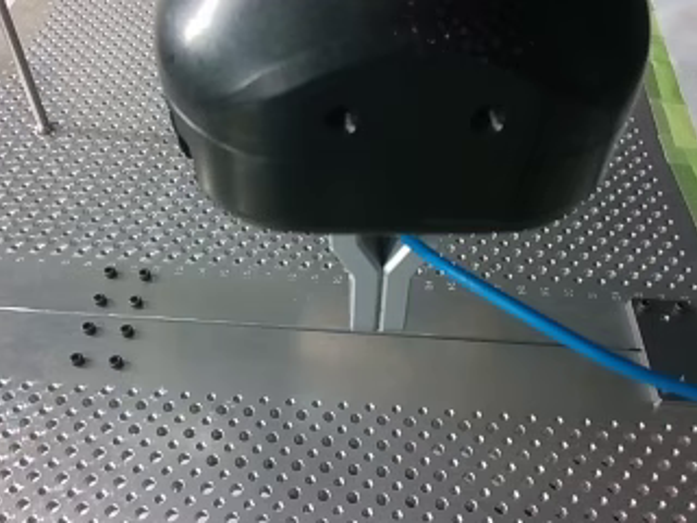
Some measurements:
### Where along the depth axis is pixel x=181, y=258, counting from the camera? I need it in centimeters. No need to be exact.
I'd estimate 59 centimeters.

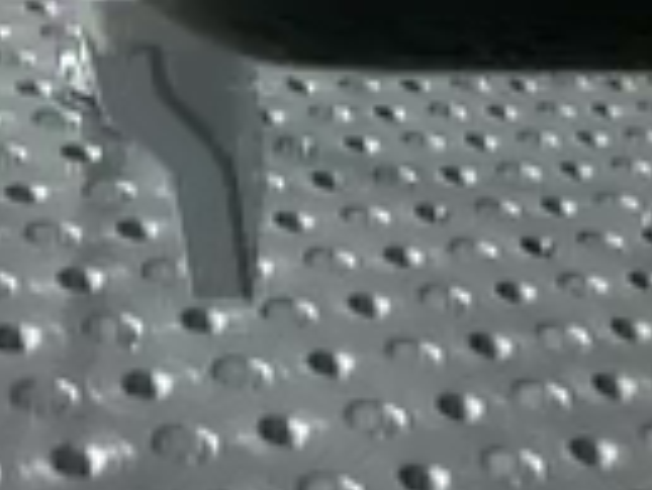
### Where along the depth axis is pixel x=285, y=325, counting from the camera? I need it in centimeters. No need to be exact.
I'd estimate 23 centimeters.

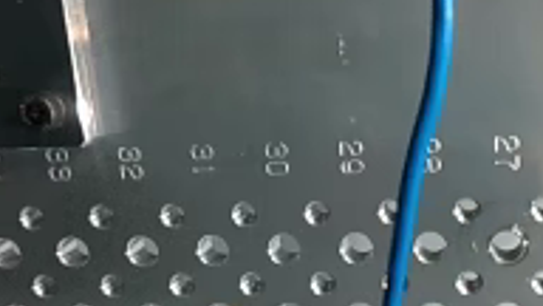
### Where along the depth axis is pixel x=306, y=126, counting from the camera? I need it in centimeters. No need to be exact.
I'd estimate 22 centimeters.

